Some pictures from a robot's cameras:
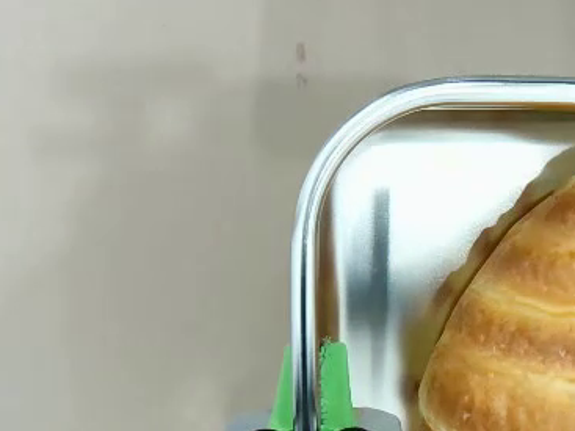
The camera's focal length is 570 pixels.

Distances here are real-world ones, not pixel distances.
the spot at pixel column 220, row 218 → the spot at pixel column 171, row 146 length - 4.5 cm.
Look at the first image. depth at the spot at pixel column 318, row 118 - 29.1 cm.
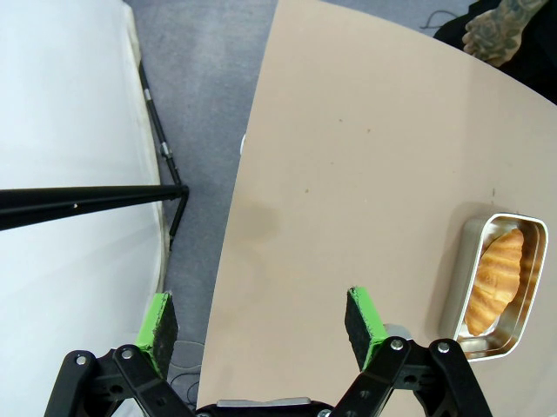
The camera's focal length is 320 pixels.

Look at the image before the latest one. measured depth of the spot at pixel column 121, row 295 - 29.7 cm.
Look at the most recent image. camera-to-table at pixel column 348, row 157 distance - 33.7 cm.
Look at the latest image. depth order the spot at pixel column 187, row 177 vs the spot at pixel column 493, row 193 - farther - The spot at pixel column 187, row 177.
